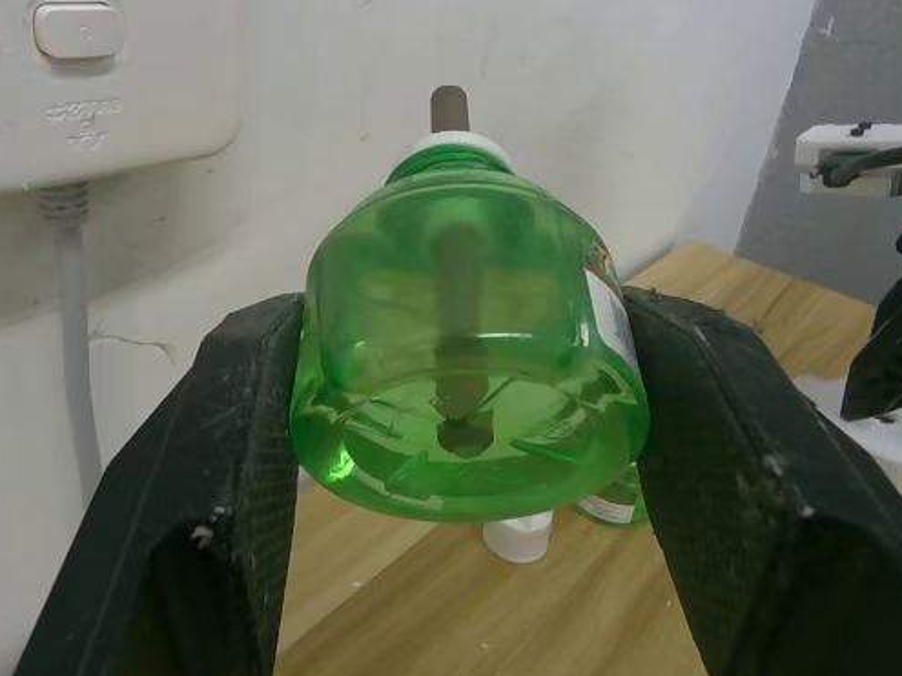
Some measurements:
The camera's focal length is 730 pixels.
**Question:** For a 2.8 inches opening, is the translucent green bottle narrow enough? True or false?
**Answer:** True

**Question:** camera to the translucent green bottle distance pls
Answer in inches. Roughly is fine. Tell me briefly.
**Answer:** Looks like 3 inches.

